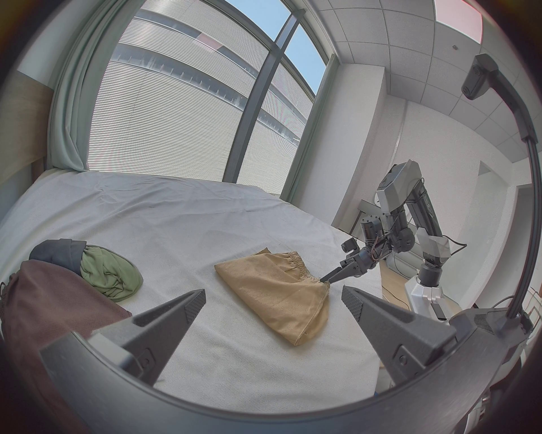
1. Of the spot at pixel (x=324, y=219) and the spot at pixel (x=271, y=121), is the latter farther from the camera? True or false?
False.
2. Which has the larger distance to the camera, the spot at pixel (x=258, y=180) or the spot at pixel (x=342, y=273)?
spot at pixel (x=258, y=180)
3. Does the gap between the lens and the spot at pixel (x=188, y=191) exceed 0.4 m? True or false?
True.
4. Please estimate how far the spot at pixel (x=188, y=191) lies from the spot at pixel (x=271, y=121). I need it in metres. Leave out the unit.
1.34
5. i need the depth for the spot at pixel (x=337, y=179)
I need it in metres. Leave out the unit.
1.92
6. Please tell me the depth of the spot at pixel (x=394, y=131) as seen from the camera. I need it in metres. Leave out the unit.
1.82
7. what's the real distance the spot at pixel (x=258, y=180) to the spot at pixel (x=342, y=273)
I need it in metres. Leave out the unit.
1.66
